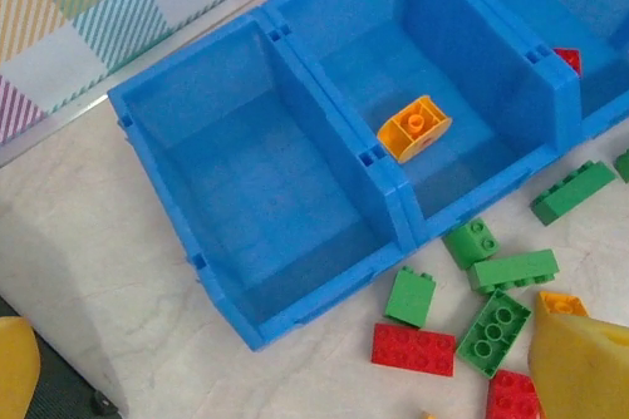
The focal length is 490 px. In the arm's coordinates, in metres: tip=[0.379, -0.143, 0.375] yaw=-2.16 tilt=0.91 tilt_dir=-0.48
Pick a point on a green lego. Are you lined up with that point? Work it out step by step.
Green lego: pixel (490, 338)
Spot straight below the gripper: (336, 380)
Offset right in the picture ~ 0.126 m
Offset up in the picture ~ 0.030 m
Picture right, in the arm's axes = (cos(yaw), sin(yaw)) = (cos(-2.16), sin(-2.16)) = (-0.556, -0.831)
Picture up, in the arm's axes = (-sin(yaw), cos(yaw)) = (0.831, -0.556)
Move = offset right * picture right + offset up * picture up = 0.126 * (-0.556, -0.831) + 0.030 * (0.831, -0.556) = (-0.045, -0.121) m
Goal = tip + move = (0.379, -0.143) + (-0.045, -0.121) = (0.334, -0.264) m
Distance to move = sqrt((-0.045)**2 + (-0.121)**2) = 0.129 m
Lined up (within 0.02 m)? 0.129 >= 0.02, so no
